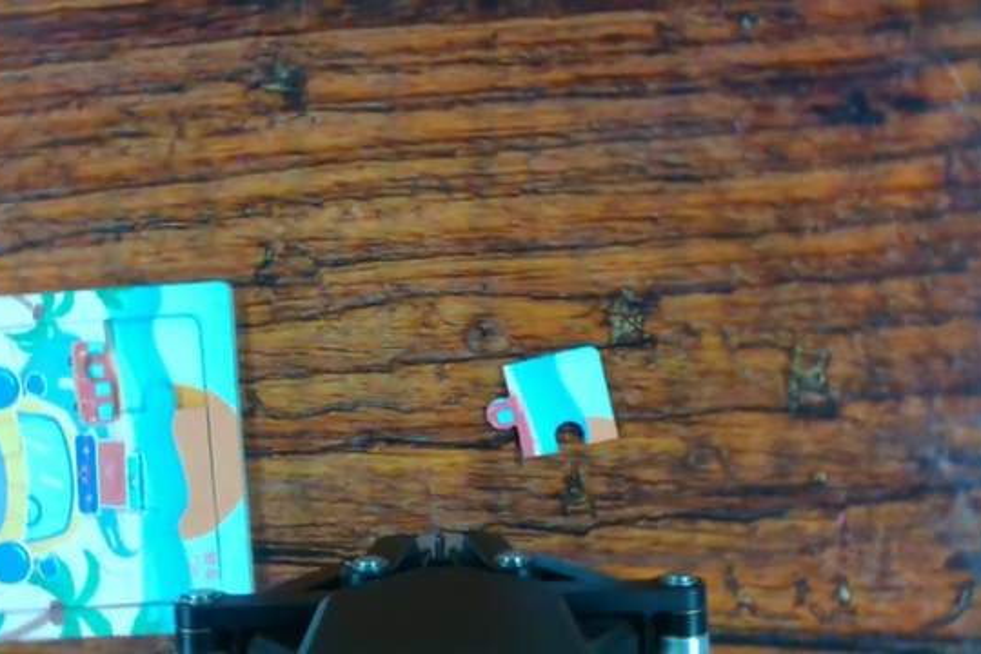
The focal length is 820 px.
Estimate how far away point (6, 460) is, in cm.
35.7
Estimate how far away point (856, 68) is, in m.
0.336
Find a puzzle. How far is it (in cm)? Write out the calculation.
Pixel: (558, 391)
Edge pixels: (487, 418), (608, 390)
Size in pixels = √((608 − 487)² + (418 − 390)²) = 124 px
True size ≈ 5.2 cm
Depth = focal length × true size / size in pixels = 820 × 5.2 / 124 = 34.4 cm
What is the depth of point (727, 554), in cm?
34.6
